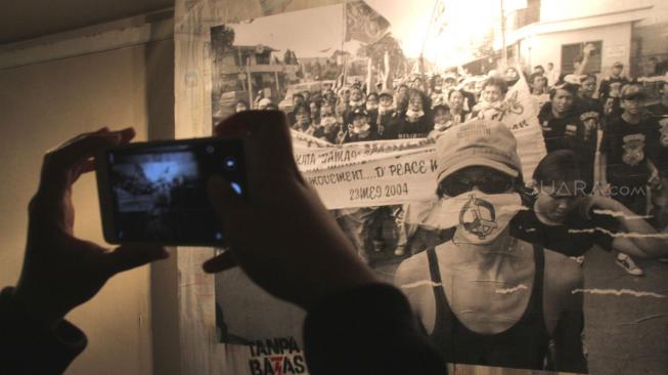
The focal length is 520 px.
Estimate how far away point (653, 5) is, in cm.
72.7
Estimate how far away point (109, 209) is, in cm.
50.6
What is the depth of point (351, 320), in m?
0.320
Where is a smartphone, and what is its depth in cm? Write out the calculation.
Location: (167, 190)
Edge pixels: (100, 207), (245, 170)
Size in pixels = √((245 − 100)² + (207 − 170)²) = 150 px
Actual size ≈ 14.0 cm
Distance = focal length × actual size ÷ size in pixels = 520 × 14.0 ÷ 150 = 48.5 cm
